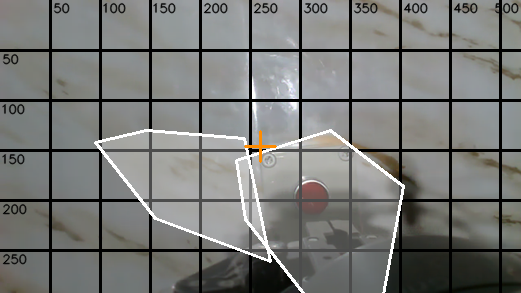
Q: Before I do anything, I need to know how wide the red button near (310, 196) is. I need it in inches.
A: 1.0
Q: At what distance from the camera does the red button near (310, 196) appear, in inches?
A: 10.8
